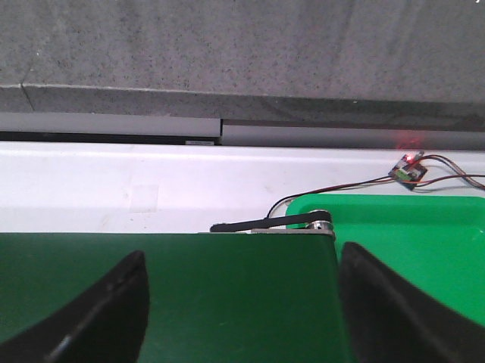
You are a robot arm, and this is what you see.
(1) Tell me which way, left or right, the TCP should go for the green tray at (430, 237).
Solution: Pretty sure it's right.
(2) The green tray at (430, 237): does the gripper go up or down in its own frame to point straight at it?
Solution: The gripper should go down.
